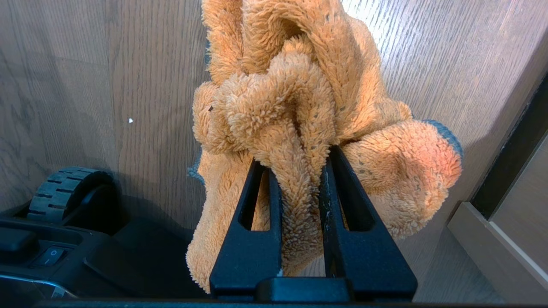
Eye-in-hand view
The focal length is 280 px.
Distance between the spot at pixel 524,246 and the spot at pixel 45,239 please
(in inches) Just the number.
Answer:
24.3
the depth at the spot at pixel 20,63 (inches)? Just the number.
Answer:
16.7
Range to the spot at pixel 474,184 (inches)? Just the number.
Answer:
18.5
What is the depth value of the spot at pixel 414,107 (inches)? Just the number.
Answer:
16.4
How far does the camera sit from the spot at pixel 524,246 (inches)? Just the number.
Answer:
14.2
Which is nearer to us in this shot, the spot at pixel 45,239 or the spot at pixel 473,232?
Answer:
spot at pixel 45,239
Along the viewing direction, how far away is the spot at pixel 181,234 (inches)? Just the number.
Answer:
21.3
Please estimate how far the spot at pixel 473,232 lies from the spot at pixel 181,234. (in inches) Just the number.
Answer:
20.4
